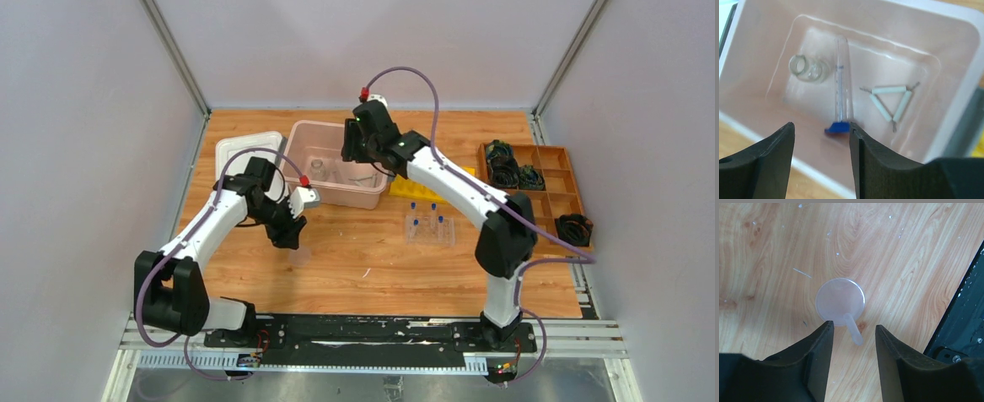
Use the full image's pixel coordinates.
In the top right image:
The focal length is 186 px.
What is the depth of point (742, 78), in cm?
28.1
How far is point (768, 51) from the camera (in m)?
0.32
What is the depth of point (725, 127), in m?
0.44
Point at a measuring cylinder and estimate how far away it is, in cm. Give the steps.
Position in the image: (841, 86)
Edges: (837, 132), (848, 44)
Apparent size = √((848 - 837)² + (132 - 44)²) = 89 px
True size ≈ 16.3 cm
Depth = focal length × true size / apparent size = 186 × 16.3 / 89 = 34.1 cm
